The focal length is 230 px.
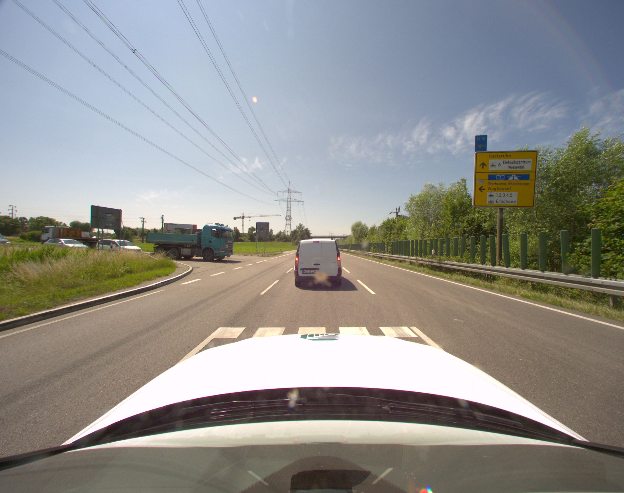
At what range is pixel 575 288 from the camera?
621 cm

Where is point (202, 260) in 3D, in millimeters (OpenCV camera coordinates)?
(-11117, 1448, 22776)

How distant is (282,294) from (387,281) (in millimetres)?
4887

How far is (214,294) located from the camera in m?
7.43

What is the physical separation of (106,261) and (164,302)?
19.0ft

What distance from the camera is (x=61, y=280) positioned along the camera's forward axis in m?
7.82

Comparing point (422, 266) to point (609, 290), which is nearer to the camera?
point (609, 290)

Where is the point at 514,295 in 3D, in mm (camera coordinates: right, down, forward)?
(5889, 1483, 6945)

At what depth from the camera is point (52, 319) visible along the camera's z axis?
5.06 meters

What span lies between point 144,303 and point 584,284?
1143cm

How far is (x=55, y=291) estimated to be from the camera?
7241 mm

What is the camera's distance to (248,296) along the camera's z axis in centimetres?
701

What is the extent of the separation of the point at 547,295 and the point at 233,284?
10.2 meters

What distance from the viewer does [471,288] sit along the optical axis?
7977 millimetres

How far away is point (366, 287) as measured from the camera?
334 inches

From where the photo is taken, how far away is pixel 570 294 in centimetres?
638

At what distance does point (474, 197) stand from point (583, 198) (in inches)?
145

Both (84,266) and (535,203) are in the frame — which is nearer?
(84,266)

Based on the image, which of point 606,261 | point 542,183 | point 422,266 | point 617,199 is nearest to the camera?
point 606,261

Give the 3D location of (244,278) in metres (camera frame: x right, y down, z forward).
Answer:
(-3.44, 1.57, 11.13)

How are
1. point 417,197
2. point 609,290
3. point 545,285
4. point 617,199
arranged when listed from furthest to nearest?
point 417,197 > point 617,199 > point 545,285 > point 609,290

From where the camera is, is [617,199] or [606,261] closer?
[606,261]

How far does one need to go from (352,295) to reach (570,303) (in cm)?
546
